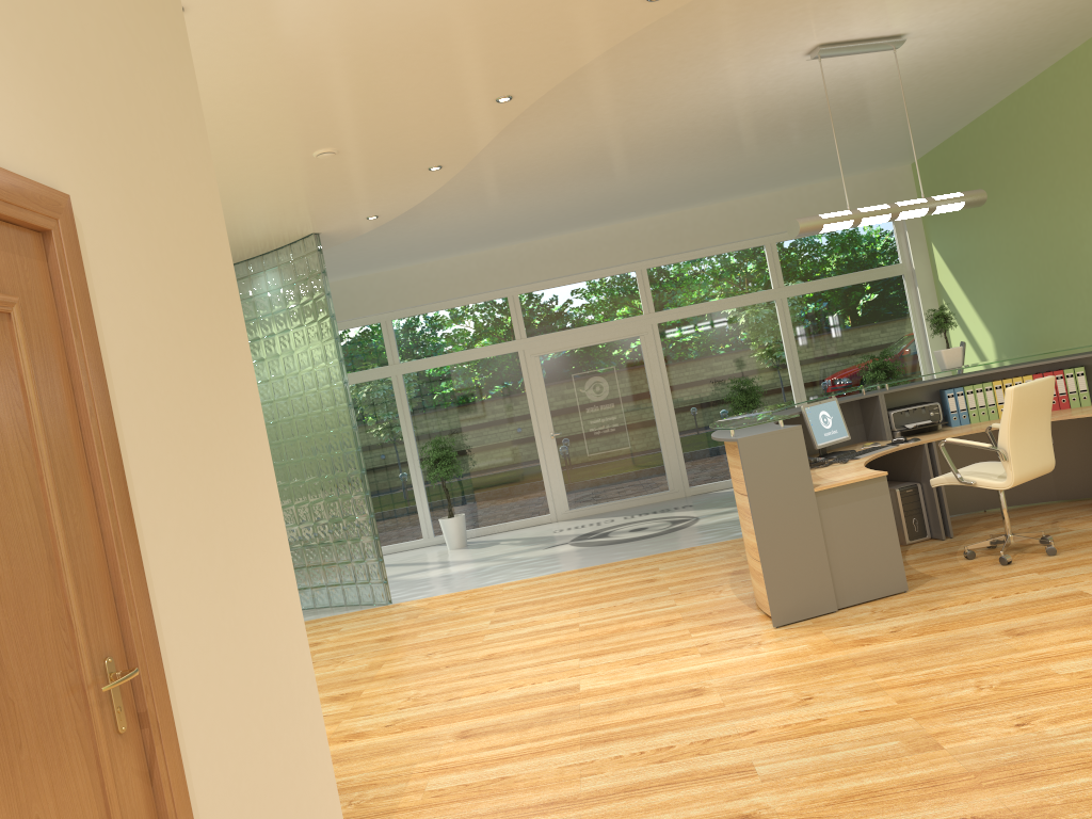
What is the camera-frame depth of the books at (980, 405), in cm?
717.5
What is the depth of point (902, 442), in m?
6.725
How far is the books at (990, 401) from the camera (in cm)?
714.8
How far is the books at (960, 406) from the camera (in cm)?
720.6
